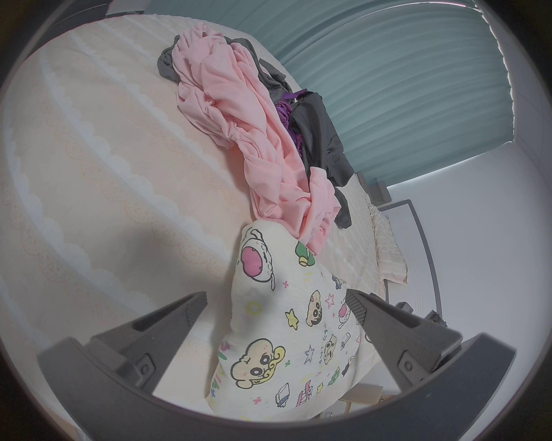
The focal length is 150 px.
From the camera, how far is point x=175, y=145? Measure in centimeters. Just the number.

13

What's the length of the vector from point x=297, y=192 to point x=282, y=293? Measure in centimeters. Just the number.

11

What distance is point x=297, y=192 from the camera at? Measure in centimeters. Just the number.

17

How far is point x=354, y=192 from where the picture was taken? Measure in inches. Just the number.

33

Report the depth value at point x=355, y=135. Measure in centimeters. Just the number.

120

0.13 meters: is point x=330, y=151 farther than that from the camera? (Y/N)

Y

